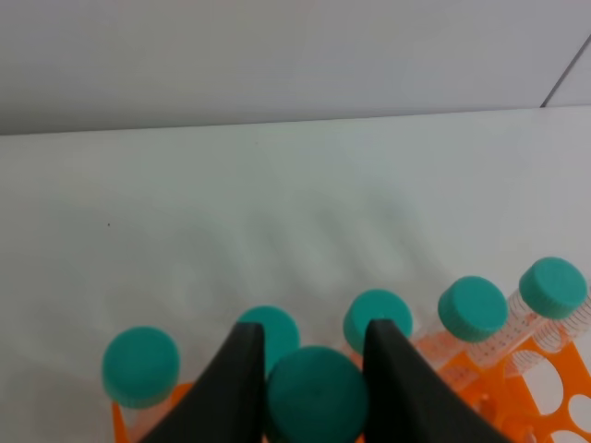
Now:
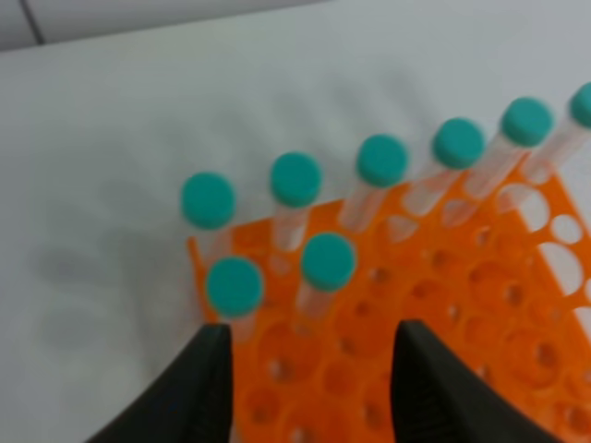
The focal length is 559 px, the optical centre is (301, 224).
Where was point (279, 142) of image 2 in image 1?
[248, 269]
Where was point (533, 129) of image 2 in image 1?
[559, 298]
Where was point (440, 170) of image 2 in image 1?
[448, 338]
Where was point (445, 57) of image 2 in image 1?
[438, 193]
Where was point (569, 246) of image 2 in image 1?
[587, 436]
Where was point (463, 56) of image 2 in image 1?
[456, 194]
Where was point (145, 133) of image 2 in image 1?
[90, 245]
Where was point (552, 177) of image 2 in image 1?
[567, 347]
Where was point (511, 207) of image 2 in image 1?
[514, 375]
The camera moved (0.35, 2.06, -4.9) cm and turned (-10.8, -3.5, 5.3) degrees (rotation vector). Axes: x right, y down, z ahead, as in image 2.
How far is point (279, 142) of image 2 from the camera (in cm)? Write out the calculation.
Same point in image 1: (248, 269)
Lens distortion: small
With the camera's turn undone = (248, 269) rotated by (10.8, 3.5, -5.3) degrees = (282, 167)
Shift in y = 167 - 142 = 25 px
Pixels from centre = 167 - 224 = -57 px
Depth = (focal length * move down - pixels from centre * move ahead) / shift = (559 * 2.06 - (-57) * (-4.9)) / 25 = (1151.54 - 279.3) / 25 = 872.24 / 25 = 34.9 cm
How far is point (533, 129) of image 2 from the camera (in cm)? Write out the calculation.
Same point in image 1: (559, 298)
Lens distortion: small
With the camera's turn undone = (559, 298) rotated by (10.8, 3.5, -5.3) degrees = (602, 167)
Shift in x = 602 - 533 = 69 px
Pixels from centre = 602 - 301 = 301 px
Depth = (focal length * move right - pixels from centre * move ahead) / shift = (559 * 0.35 - 301 * (-4.9)) / 69 = (195.65 - (-1474.9)) / 69 = 1670.55 / 69 = 24.2 cm
